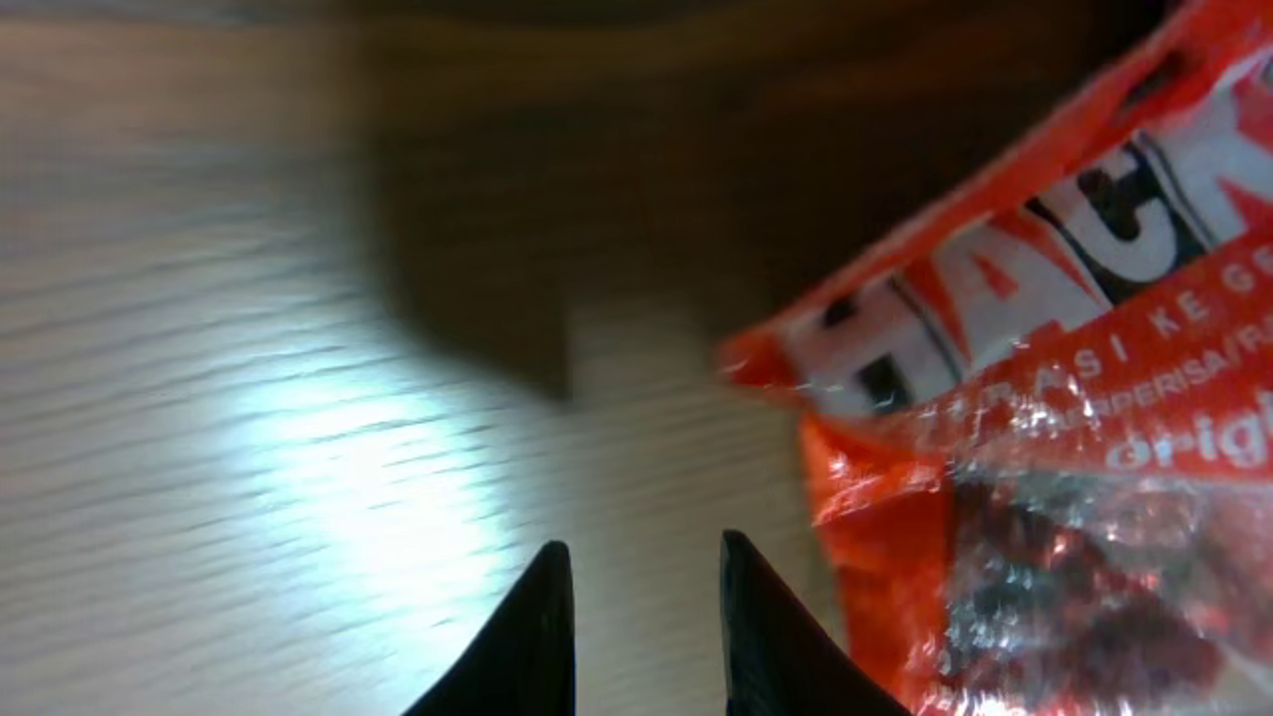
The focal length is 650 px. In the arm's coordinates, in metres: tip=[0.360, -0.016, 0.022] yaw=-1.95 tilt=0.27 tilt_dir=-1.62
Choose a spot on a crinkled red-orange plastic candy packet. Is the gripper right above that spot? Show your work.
Crinkled red-orange plastic candy packet: at (1025, 428)
Going straight down, the gripper lands at: (588, 482)
Gap right in the image ≈ 0.066 m
Gap up in the image ≈ 0.019 m
Image right, in the arm's axes = (cos(yaw), sin(yaw)) = (cos(-1.95), sin(-1.95)) = (-0.370, -0.929)
Image up, in the arm's axes = (-sin(yaw), cos(yaw)) = (0.929, -0.370)
Move = gap right · image right + gap up · image up = 0.066 · (-0.370, -0.929) + 0.019 · (0.929, -0.370) = (-0.007, -0.068) m
Target = tip + move = (0.360, -0.016) + (-0.007, -0.068) = (0.353, -0.084) m
Distance to move = √((-0.007)² + (-0.068)²) = 0.068 m
Lined up (within 0.02 m)? 0.068 ≥ 0.02, so no
